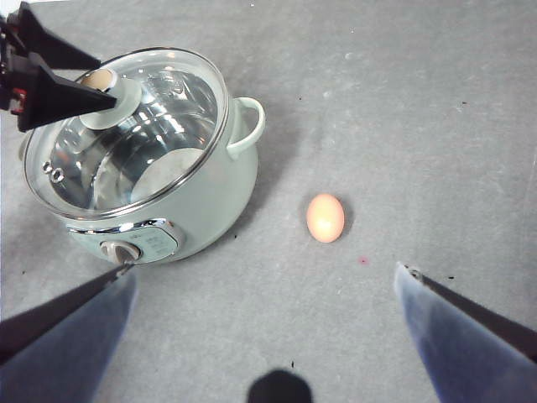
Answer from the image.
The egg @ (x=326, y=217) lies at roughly 41.7 cm from the camera.
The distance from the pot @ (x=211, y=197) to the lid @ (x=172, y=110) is 15.2 cm.
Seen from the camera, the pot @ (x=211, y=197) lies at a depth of 39.7 cm.
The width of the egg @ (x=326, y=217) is 4.4 cm.
